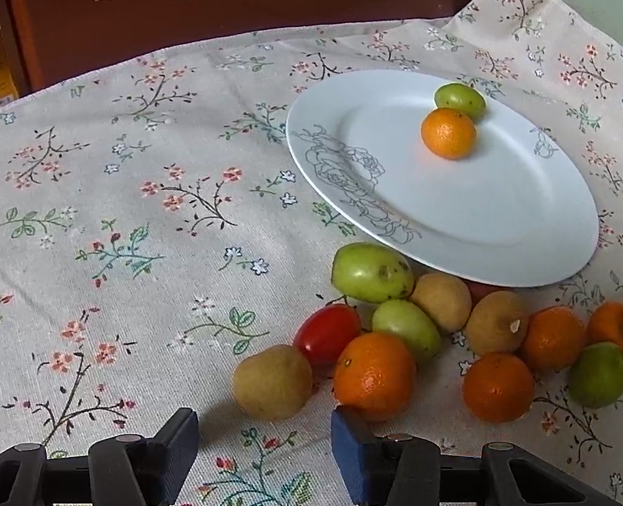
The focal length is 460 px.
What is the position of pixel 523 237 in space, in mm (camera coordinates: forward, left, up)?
(249, -123, 12)

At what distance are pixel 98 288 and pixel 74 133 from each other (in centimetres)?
13.0

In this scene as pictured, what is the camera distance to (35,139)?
0.855 ft

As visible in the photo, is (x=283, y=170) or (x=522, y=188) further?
(x=522, y=188)

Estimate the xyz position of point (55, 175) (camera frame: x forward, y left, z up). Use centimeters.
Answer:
(24.3, 15.0, 5.0)

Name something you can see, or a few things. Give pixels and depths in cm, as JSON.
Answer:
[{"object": "orange", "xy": [373, 376], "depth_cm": 16.0}]

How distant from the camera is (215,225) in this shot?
0.231m

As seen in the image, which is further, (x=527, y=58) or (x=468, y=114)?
(x=527, y=58)

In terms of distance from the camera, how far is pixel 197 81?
30.8 centimetres

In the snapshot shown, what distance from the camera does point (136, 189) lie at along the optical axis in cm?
24.2

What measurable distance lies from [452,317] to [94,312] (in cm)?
15.7

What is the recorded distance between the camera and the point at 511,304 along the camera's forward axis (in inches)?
7.34

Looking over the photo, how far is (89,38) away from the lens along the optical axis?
0.928ft

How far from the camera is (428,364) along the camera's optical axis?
0.626 ft

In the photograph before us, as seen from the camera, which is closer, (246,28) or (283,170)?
(283,170)

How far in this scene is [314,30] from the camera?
1.231 feet

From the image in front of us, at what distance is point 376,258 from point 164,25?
24.9 cm

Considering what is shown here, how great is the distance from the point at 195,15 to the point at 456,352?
29.9cm
